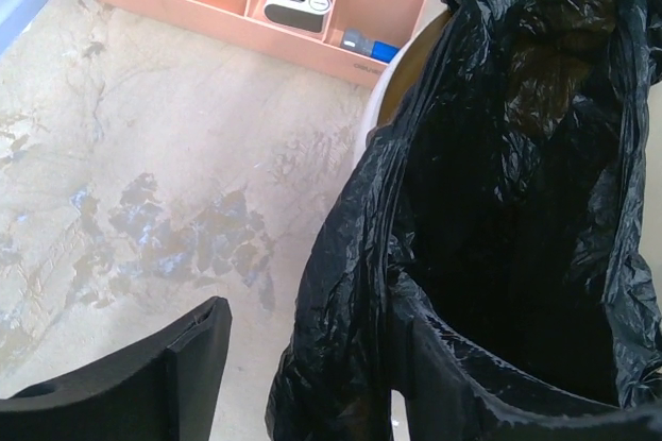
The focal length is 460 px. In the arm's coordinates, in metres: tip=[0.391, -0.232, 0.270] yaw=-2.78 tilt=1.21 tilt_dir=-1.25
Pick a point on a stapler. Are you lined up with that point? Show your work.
Stapler: pixel (296, 6)
Spot straight below the gripper: (315, 308)
Error right in the image ≈ -0.014 m
Error up in the image ≈ 0.334 m
Image right, in the arm's axes = (cos(yaw), sin(yaw)) = (cos(-2.78), sin(-2.78)) = (-0.935, -0.354)
Image up, in the arm's axes = (-sin(yaw), cos(yaw)) = (0.354, -0.935)
Move = error right × image right + error up × image up = -0.014 × (-0.935, -0.354) + 0.334 × (0.354, -0.935) = (0.131, -0.307) m
New position = tip + move = (0.391, -0.232) + (0.131, -0.307) = (0.522, -0.539) m
Distance to move = √(0.131² + (-0.307)²) = 0.334 m
Lined up (within 0.02 m)? 0.334 ≥ 0.02, so no
